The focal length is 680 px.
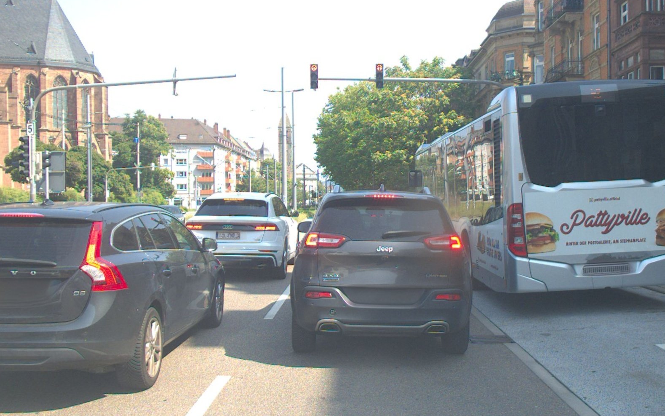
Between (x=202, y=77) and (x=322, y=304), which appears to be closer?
(x=322, y=304)

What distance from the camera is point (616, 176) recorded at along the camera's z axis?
8.68m

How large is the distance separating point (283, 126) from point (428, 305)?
39.5 metres

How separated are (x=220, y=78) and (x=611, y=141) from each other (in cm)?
1693

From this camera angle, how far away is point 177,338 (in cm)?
667

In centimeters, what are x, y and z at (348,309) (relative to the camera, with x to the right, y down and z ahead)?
(15, 89, 629)

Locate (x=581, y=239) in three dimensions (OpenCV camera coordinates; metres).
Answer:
(3.21, 0.39, 8.64)

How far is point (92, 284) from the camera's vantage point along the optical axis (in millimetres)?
5023

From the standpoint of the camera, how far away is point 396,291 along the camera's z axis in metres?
6.32

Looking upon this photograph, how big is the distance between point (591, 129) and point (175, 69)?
17.8 m

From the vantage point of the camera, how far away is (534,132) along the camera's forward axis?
8644mm

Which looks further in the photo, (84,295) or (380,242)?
(380,242)

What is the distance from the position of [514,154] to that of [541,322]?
208cm

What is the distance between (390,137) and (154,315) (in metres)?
64.9

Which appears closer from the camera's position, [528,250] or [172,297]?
[172,297]

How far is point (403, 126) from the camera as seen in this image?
63.6 metres

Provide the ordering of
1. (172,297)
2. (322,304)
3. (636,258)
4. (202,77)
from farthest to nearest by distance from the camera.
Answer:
(202,77) → (636,258) → (322,304) → (172,297)

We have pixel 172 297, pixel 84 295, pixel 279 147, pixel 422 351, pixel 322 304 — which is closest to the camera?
pixel 84 295

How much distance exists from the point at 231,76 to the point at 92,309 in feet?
62.8

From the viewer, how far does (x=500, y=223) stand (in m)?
9.31

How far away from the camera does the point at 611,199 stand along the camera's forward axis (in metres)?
8.66

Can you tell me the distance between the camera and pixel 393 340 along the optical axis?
7024mm

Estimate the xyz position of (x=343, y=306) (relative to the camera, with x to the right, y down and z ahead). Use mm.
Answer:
(102, 861, 6269)
